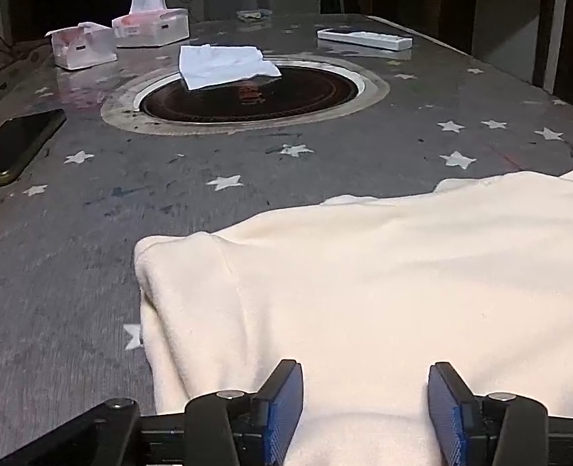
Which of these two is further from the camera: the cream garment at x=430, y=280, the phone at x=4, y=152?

The phone

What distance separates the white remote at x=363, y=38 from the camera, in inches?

28.4 inches

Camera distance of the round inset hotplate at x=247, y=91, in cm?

53.7 centimeters

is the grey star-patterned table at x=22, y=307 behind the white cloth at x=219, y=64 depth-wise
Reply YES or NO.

NO

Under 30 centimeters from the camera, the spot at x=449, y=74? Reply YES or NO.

NO

